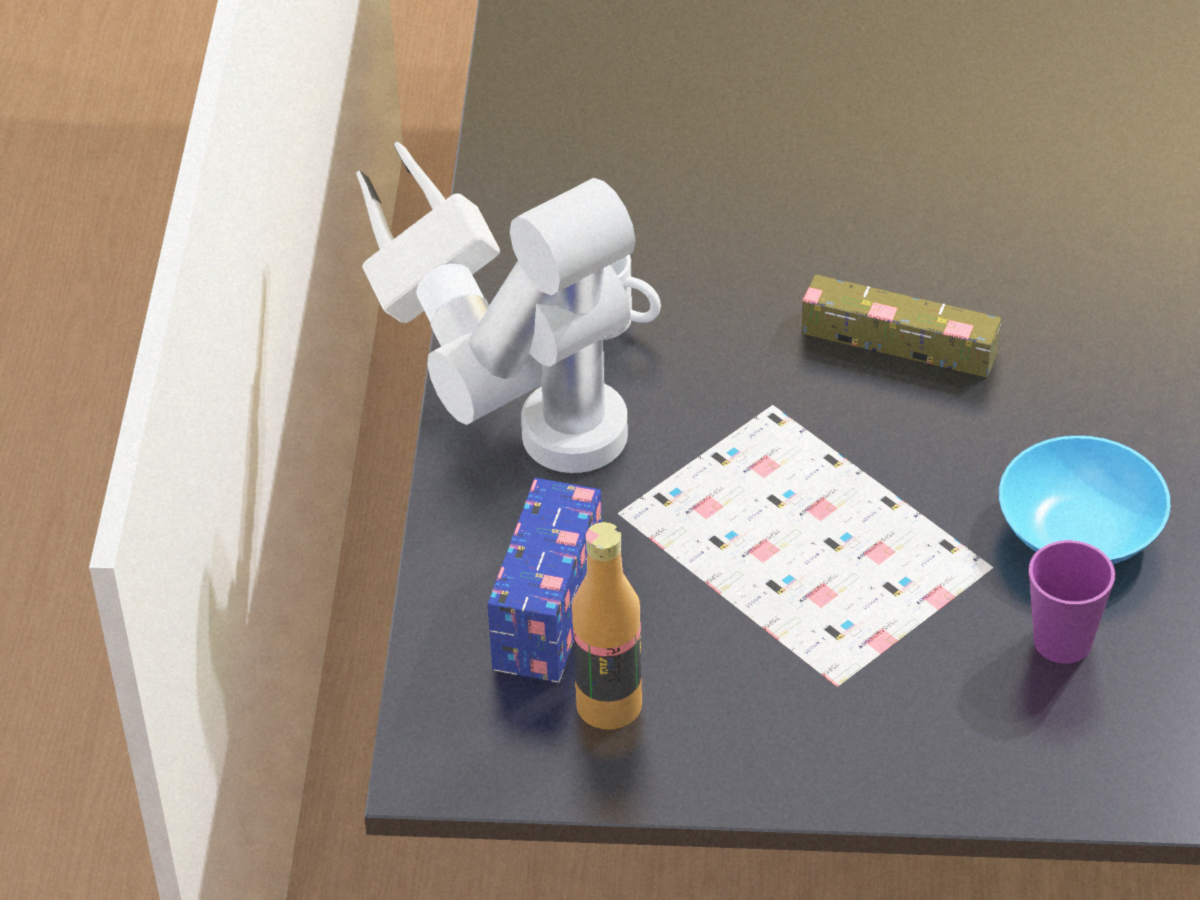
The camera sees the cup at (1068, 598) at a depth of 2.96 m.
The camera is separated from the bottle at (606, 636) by 2.81 m.
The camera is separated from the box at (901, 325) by 3.19 m.
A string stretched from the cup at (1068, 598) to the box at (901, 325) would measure 0.37 m.
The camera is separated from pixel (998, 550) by 3.04 m.
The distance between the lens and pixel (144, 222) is 4.34 m.
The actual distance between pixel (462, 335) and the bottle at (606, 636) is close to 0.42 m.
